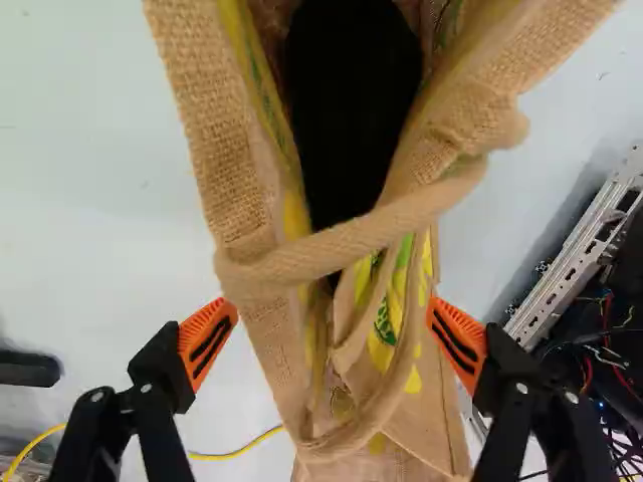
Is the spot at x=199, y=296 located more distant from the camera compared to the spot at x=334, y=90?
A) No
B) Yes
B)
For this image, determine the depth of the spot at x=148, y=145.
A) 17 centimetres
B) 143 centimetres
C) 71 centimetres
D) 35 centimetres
D)
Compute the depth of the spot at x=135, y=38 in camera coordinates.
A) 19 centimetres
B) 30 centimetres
B)
